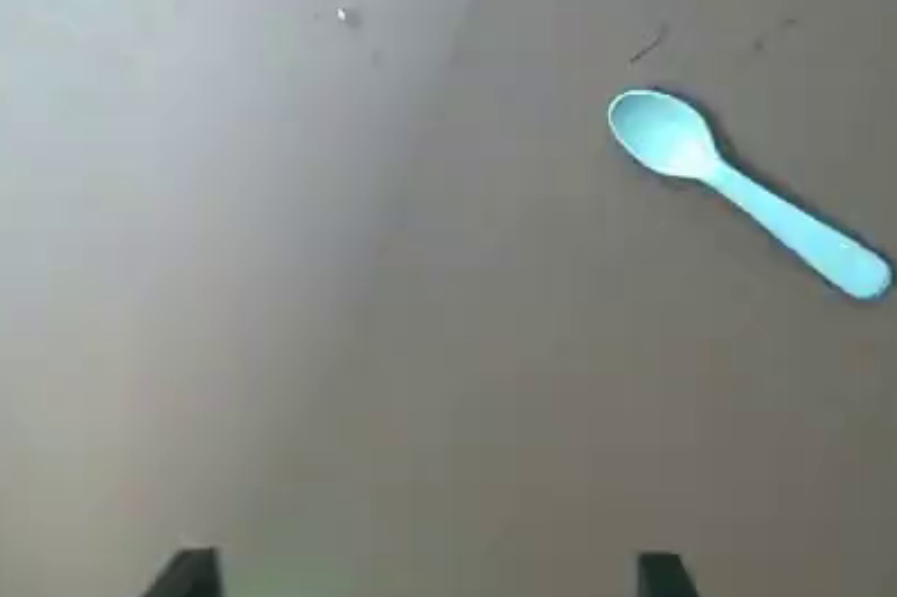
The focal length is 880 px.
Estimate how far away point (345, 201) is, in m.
0.454
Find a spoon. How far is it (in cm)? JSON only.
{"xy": [663, 131], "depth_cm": 40.7}
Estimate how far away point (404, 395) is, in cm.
49.9
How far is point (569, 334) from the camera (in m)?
0.464
